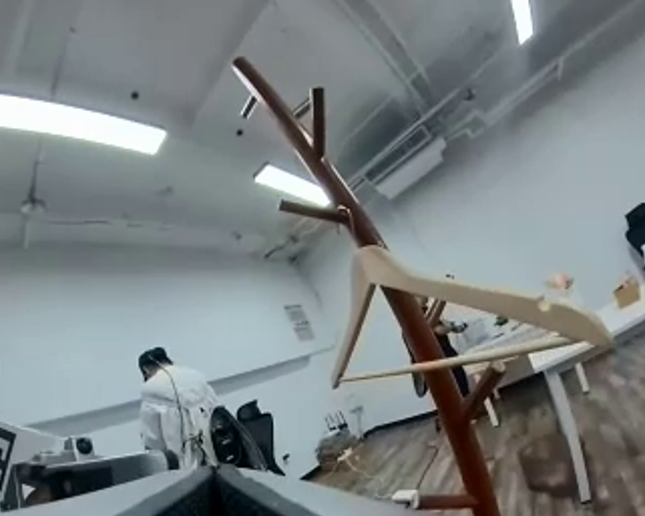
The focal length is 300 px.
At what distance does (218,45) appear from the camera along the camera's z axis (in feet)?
6.520

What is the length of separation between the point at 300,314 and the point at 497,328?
8.030ft

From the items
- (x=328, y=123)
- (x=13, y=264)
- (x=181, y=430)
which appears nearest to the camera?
(x=181, y=430)

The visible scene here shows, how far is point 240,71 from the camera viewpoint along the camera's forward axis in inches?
21.22

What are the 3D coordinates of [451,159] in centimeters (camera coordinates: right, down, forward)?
(167.6, -126.8, 404.4)

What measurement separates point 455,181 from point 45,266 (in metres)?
4.619

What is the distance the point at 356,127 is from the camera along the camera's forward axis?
3.565 metres

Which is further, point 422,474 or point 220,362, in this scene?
point 220,362

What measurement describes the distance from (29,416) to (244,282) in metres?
2.790

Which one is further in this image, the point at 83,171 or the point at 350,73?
the point at 350,73

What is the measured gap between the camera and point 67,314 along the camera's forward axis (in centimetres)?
184.1

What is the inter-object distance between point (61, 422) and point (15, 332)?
2.611 ft

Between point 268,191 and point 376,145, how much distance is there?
156.9cm

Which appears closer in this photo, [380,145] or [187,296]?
[187,296]

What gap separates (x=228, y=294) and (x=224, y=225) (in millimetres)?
809

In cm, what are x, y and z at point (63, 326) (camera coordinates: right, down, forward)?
(-200.5, 48.4, 176.6)

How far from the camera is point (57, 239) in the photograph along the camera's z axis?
80.99 inches

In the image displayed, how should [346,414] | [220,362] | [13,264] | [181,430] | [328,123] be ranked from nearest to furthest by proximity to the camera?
1. [181,430]
2. [13,264]
3. [220,362]
4. [328,123]
5. [346,414]

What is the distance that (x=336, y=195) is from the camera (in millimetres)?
422

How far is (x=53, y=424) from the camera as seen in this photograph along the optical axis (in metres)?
1.357

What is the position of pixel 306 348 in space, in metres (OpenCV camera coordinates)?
(-0.183, 1.209, 4.027)

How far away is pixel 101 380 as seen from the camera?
71.05 inches

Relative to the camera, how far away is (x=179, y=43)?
1.799 meters
